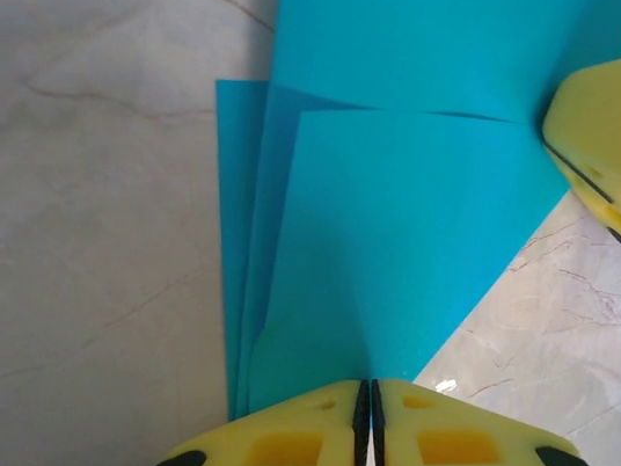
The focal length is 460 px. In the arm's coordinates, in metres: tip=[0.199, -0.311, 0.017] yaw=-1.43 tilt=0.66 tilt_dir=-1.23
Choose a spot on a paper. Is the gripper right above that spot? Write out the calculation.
Paper: at (429, 182)
Going straight down, the gripper lands at: (362, 397)
Offset right in the image ≈ 0.014 m
Offset up in the image ≈ 0.043 m
Image right, in the arm's axes = (cos(yaw), sin(yaw)) = (cos(-1.43), sin(-1.43)) = (0.140, -0.990)
Image up, in the arm's axes = (-sin(yaw), cos(yaw)) = (0.990, 0.140)
Move = offset right * image right + offset up * image up = 0.014 * (0.140, -0.990) + 0.043 * (0.990, 0.140) = (0.045, -0.008) m
Target = tip + move = (0.199, -0.311) + (0.045, -0.008) = (0.244, -0.319) m
Distance to move = sqrt(0.045^2 + (-0.008)^2) = 0.046 m
Lined up (within 0.02 m)? 0.046 >= 0.02, so no
